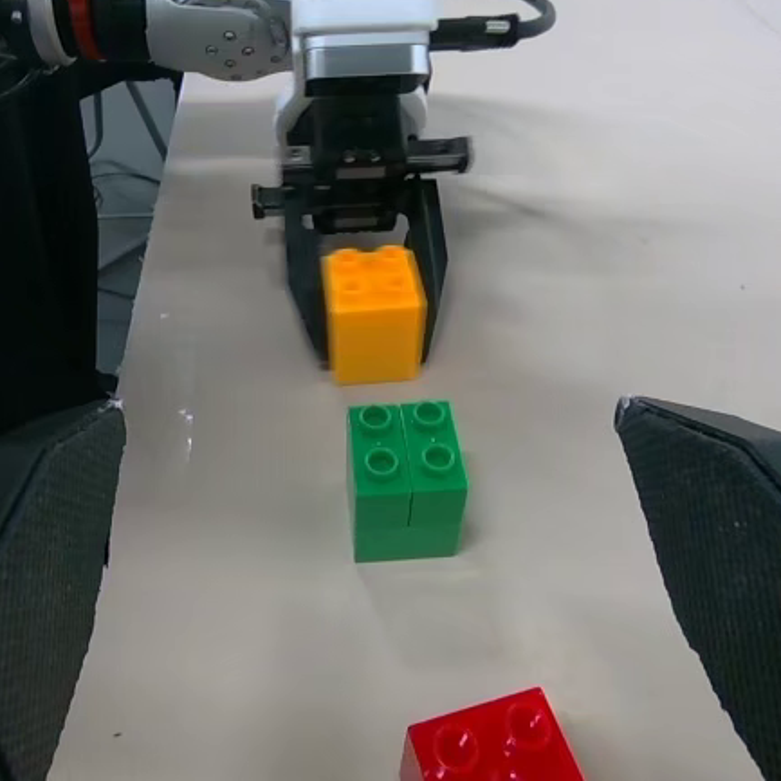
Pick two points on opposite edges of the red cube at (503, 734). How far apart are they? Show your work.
Actual span: about 3.1 cm
Opposite edges: (406, 734), (563, 734)
Span in pixels = 563 - 406 = 157 px
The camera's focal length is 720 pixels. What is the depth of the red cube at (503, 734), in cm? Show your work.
Distance = focal length * actual span / span in pixels = 720 * 3.1 / 157 = 14.2 cm
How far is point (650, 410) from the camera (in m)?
0.09
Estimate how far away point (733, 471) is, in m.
0.07
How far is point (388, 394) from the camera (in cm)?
25.0
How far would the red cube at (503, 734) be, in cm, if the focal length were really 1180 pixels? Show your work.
Distance = focal length * actual span / span in pixels = 1180 * 3.1 / 157 = 23.3 cm
